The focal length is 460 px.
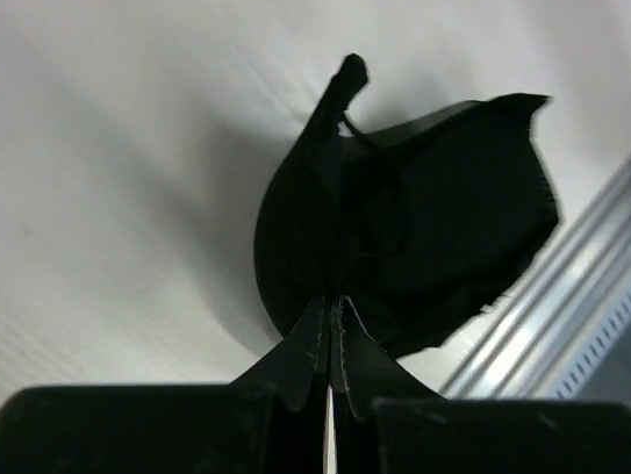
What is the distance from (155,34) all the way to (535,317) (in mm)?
348

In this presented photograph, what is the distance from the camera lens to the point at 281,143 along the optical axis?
10.44 inches

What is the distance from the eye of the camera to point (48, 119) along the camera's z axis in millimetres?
216

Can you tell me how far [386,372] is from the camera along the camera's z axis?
84 mm

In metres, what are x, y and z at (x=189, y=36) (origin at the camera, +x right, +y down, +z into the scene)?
(-0.065, -0.103, 0.237)

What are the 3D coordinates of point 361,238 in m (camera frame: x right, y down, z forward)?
(0.028, 0.001, 0.277)

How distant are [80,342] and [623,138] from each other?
449 mm

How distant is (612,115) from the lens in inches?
15.13

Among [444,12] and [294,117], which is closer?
[294,117]

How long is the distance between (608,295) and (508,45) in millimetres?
251

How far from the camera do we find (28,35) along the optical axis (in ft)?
0.69

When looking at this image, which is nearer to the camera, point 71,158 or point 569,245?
point 71,158

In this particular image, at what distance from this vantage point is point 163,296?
0.25 metres

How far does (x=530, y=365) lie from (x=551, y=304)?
5.5cm

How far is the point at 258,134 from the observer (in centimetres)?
25.9

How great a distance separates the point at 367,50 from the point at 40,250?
213 mm

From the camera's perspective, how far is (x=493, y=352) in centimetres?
36.1

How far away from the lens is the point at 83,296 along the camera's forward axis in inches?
9.15

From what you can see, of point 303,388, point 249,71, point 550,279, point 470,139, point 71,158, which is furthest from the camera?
point 550,279

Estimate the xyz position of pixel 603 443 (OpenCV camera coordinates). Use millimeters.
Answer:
(20, 14, 30)

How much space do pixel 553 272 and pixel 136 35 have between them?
1.161ft

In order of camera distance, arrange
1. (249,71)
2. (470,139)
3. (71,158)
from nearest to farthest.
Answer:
(71,158)
(249,71)
(470,139)
